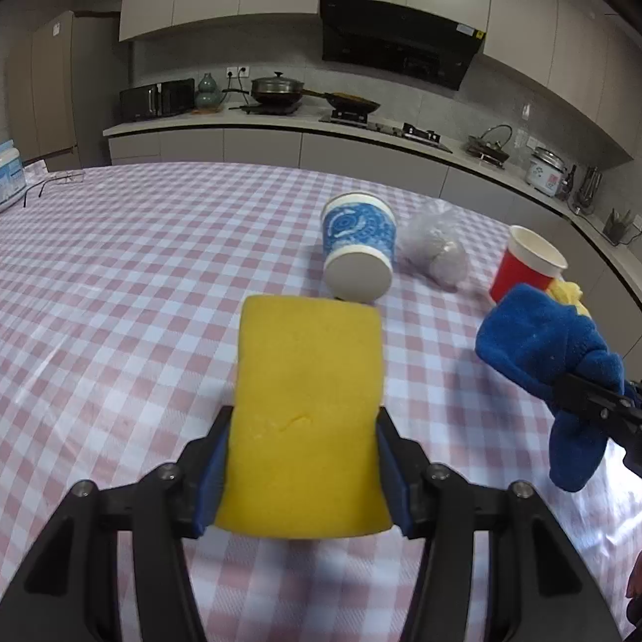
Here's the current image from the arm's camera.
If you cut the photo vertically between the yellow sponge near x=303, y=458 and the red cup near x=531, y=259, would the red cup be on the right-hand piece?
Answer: yes
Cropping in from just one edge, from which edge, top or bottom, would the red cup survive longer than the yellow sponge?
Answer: bottom
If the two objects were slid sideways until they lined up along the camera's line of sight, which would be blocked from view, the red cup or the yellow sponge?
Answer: the red cup
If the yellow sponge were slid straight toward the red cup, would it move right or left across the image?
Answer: right
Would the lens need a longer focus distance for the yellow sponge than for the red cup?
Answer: no
